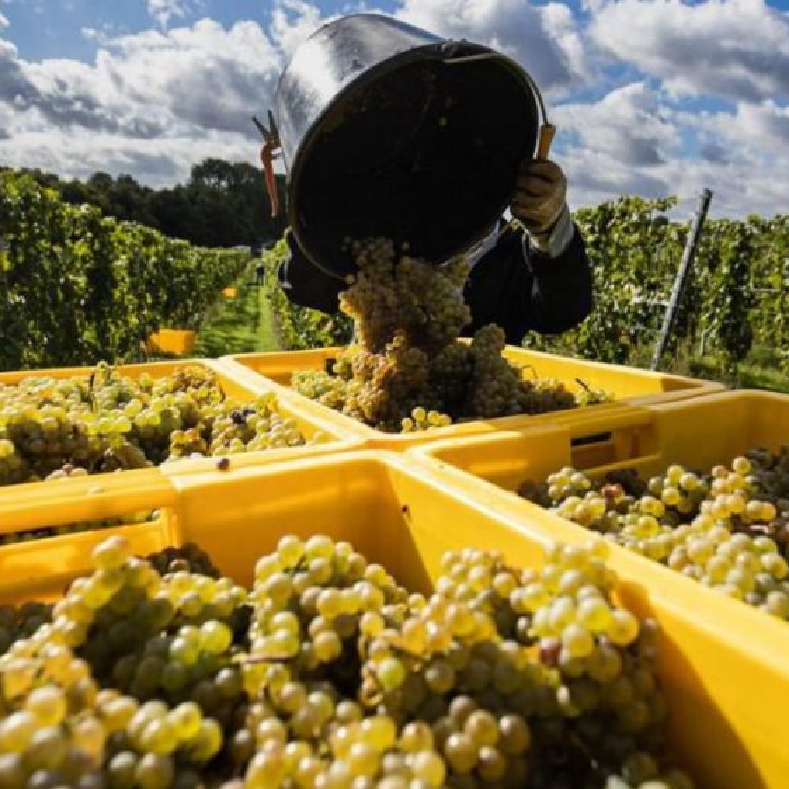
- Estimate the true distance between the work glove at x=542, y=202 and the metal bucket at x=400, y=138. Measure in millimeters.
- around 177 mm
- Please tell me the depth of the work glove at x=542, y=202 as seen from the camera. Measure in millimeters.
- around 979 mm
- the depth at the surface at x=194, y=650 in millimeters?
- around 440 mm
- Determine the additional camera distance of the surface at x=427, y=121 over the surface at x=698, y=433. Measure in millimeters.
- around 136 mm
